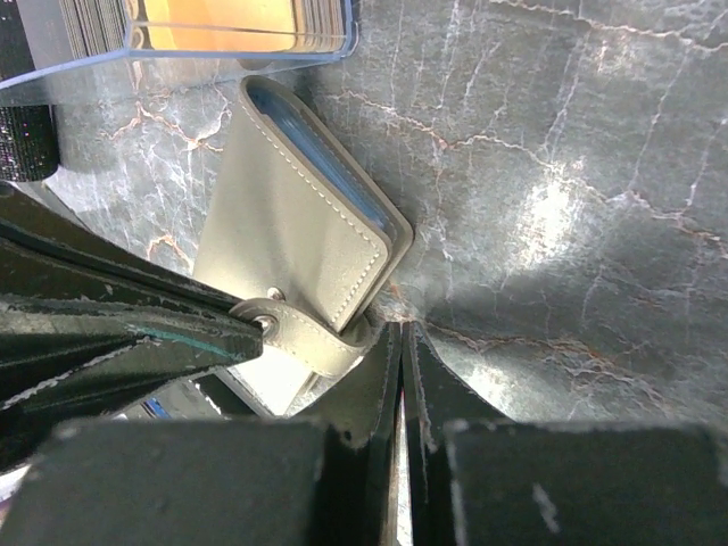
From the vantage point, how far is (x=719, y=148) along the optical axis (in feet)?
0.279

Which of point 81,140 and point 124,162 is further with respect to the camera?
point 81,140

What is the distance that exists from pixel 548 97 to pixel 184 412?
296mm

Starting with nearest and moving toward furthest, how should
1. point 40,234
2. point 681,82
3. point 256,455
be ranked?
point 256,455, point 681,82, point 40,234

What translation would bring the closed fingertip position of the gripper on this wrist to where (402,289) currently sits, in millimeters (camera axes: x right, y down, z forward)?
(0, -13, 5)

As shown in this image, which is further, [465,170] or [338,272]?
[338,272]

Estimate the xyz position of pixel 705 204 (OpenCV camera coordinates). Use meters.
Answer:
(0.066, -0.013, 0.089)

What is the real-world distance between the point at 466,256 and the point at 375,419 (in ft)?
0.223

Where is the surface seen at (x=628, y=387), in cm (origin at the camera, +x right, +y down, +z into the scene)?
(6.2, 2.7, 11.0)

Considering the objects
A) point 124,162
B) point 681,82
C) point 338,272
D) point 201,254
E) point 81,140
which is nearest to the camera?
point 681,82

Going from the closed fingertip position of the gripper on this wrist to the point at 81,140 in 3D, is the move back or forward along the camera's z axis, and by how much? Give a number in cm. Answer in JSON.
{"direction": "forward", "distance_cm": 16.8}

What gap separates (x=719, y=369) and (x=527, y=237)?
1.97 inches

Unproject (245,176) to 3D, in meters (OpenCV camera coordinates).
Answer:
(-0.039, -0.032, 0.168)

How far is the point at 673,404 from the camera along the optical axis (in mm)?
103

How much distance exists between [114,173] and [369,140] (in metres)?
0.208

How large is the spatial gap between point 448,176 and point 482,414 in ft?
0.236

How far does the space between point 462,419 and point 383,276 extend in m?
0.075

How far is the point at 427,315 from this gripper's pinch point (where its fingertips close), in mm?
9

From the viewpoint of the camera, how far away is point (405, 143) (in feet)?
0.451

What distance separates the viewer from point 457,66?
11.9cm

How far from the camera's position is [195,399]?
0.996 ft

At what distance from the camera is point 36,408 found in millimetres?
139

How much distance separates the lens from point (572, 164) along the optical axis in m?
0.106

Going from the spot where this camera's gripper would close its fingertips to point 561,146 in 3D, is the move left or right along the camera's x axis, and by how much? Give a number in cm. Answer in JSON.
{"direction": "right", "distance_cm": 3.2}

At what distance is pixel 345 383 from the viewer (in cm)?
9.5

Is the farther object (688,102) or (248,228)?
(248,228)

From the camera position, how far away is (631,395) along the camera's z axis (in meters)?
0.110
